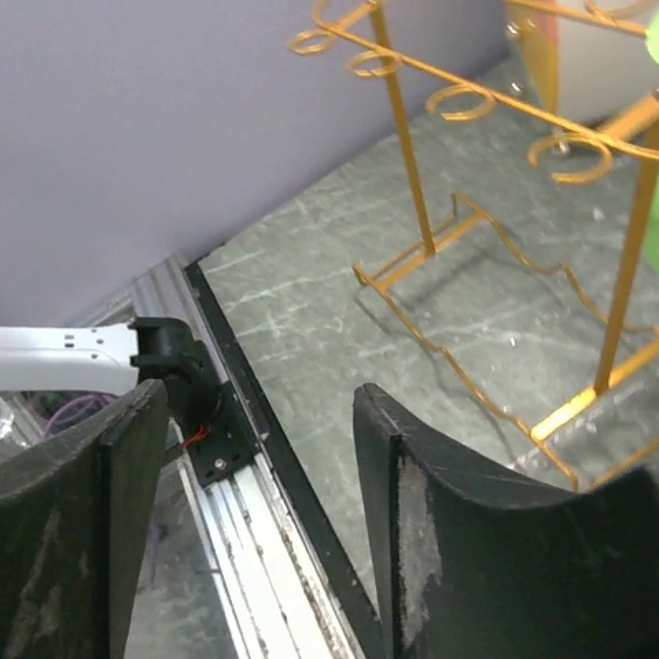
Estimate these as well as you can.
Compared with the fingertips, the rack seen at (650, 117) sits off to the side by 6.7 inches to the right.
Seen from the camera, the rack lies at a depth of 9.5 inches.
